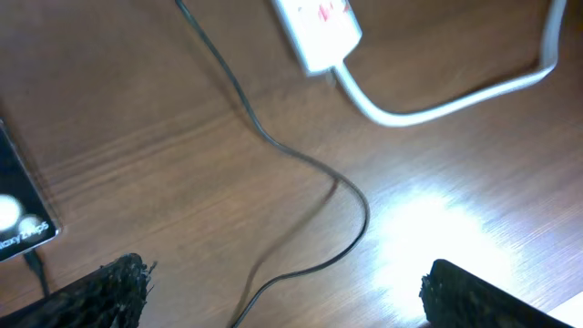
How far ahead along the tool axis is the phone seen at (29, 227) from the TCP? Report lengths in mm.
163
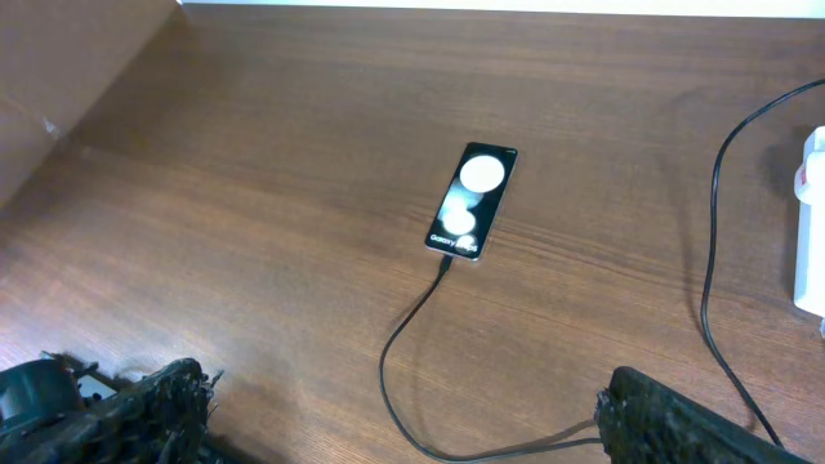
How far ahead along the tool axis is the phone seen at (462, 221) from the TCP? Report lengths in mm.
406
